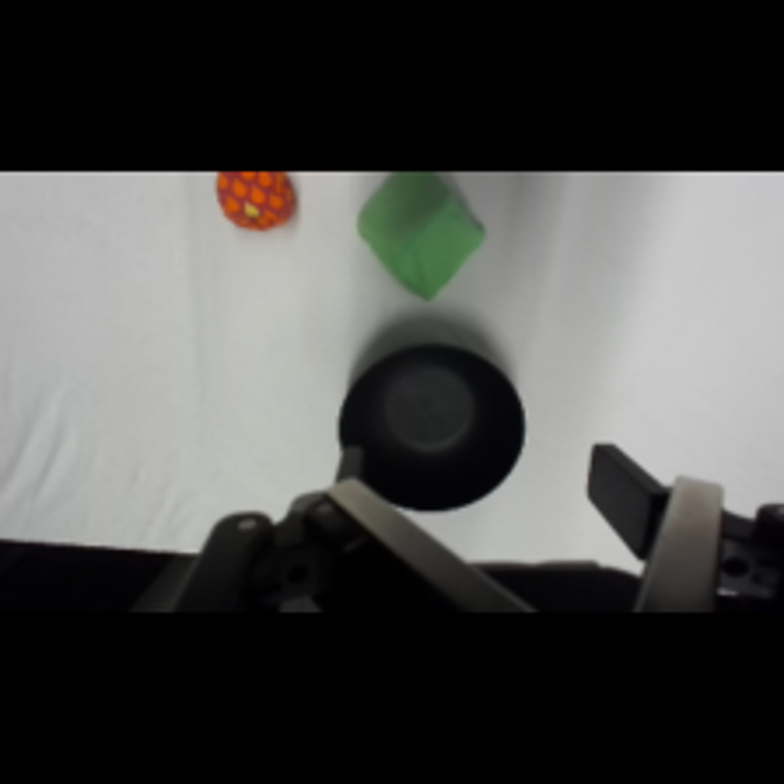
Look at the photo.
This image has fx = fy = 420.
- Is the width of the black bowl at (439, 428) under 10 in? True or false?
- true
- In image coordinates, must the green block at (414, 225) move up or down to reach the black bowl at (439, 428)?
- down
